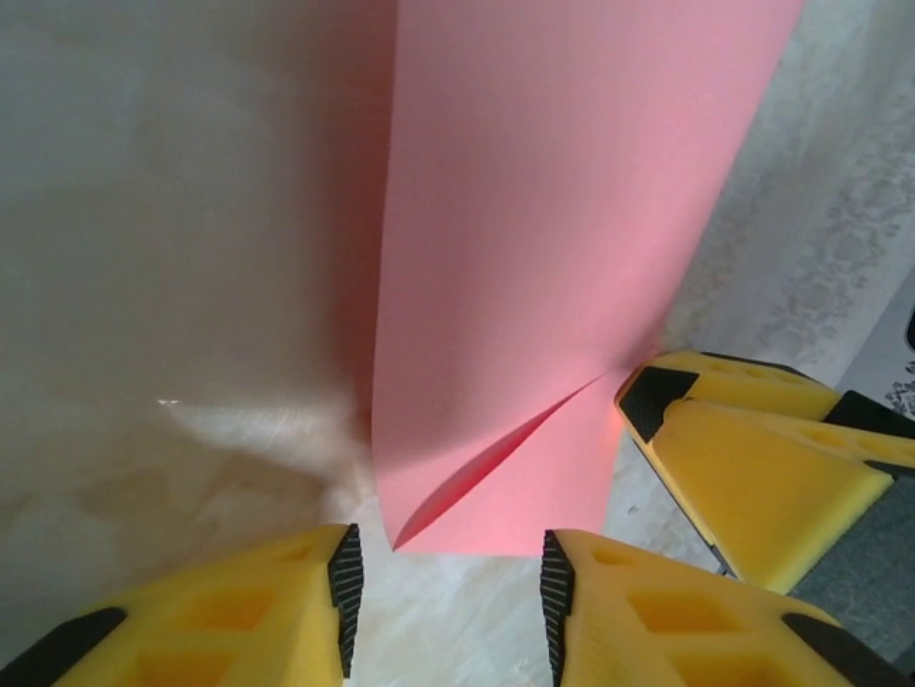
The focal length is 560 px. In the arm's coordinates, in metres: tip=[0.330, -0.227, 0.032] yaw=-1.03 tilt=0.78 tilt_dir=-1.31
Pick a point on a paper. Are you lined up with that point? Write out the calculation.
Paper: pixel (556, 258)
Spot straight below the gripper: (386, 491)
Error right in the image ~ 0.041 m
Error up in the image ~ 0.034 m
Image right, in the arm's axes = (cos(yaw), sin(yaw)) = (cos(-1.03), sin(-1.03)) = (0.515, -0.857)
Image up, in the arm's axes = (-sin(yaw), cos(yaw)) = (0.857, 0.515)
Move = error right * image right + error up * image up = 0.041 * (0.515, -0.857) + 0.034 * (0.857, 0.515) = (0.050, -0.018) m
Goal = tip + move = (0.330, -0.227) + (0.050, -0.018) = (0.380, -0.245) m
Distance to move = sqrt(0.050**2 + (-0.018)**2) = 0.053 m
Lined up (within 0.02 m)? 0.053 >= 0.02, so no
